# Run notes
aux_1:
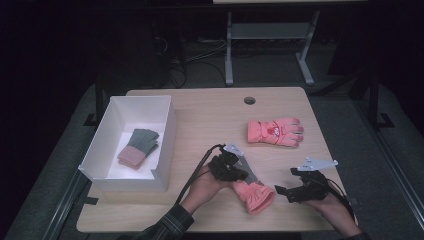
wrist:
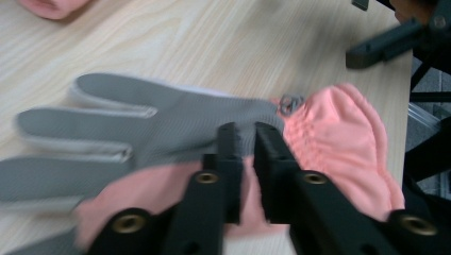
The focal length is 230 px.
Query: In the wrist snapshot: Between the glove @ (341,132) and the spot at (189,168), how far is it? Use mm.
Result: 85 mm.
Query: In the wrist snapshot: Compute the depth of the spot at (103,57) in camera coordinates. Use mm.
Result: 171 mm.
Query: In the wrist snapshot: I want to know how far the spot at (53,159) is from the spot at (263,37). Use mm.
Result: 196 mm.
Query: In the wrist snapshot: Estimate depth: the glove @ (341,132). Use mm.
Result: 127 mm.
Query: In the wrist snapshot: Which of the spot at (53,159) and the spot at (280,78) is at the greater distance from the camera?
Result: The spot at (280,78).
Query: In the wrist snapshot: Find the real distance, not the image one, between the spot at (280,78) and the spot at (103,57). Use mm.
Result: 145 mm.
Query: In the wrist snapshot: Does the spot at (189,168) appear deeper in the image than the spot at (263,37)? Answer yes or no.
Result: No.
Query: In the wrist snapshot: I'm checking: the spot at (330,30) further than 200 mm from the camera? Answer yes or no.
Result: Yes.
